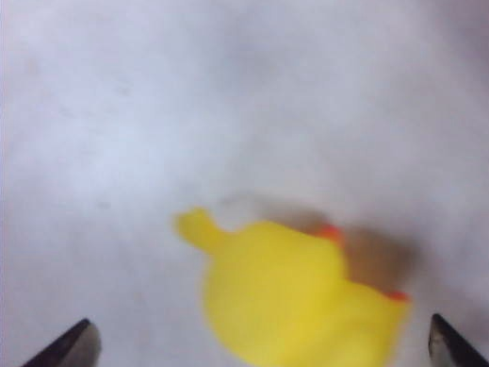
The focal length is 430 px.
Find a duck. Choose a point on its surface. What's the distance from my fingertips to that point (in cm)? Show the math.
Where the fingertips would meet: pixel (264, 322), depth ≈ 9.6 cm
Duck: pixel (289, 303), depth ≈ 9.8 cm
Forward = object depth − fingertip depth = 9.8 − 9.6 = 0.2 cm
Right of the fingertips ≈ 0.5 cm
Down from the fingertips ≈ -0.3 cm
Straight-line distance = √(forward² + right² + down²) = √(0.2² + 0.5² + (-0.3)²) = 0.6 cm
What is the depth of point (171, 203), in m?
0.145
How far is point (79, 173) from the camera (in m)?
0.156
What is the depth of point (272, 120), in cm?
13.8
